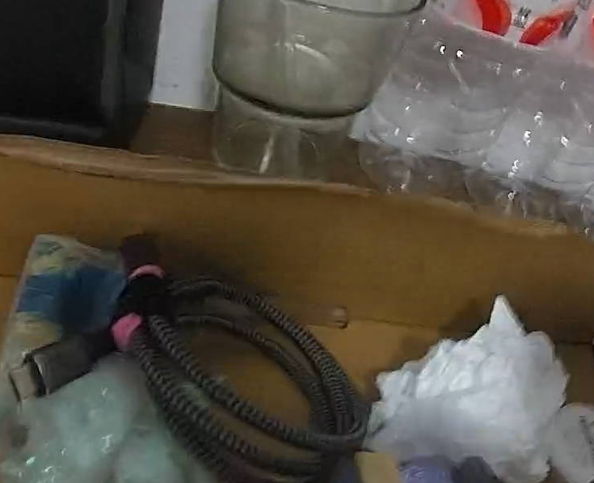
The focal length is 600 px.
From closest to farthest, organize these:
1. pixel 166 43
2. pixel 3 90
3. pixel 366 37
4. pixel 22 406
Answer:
pixel 22 406 → pixel 3 90 → pixel 366 37 → pixel 166 43

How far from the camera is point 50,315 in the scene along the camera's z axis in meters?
0.177

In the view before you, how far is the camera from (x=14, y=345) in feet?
0.548

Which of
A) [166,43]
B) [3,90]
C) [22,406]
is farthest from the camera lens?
[166,43]

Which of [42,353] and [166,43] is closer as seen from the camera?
[42,353]

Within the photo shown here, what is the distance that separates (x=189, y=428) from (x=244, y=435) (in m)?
0.018

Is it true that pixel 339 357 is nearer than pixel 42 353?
No

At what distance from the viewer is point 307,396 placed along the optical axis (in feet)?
0.712

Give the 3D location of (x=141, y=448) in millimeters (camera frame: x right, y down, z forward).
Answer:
(-42, 52, 146)

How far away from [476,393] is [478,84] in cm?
13.7

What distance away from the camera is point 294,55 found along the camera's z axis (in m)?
0.227

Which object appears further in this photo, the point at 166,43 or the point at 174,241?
the point at 166,43

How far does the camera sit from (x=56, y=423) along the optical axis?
5.50 inches

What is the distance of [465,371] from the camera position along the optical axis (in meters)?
0.198

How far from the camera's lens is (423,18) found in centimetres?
24.2

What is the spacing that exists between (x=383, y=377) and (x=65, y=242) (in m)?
0.123

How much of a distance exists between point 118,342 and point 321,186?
0.261ft

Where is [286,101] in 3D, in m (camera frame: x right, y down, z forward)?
(-0.005, -0.057, 0.243)

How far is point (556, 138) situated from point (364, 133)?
98 millimetres

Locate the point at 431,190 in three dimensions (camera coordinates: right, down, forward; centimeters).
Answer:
(6.9, -2.7, 30.6)

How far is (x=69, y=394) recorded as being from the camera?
5.62 inches

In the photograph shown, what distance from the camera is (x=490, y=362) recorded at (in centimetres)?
19.8

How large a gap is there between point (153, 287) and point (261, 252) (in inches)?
1.83
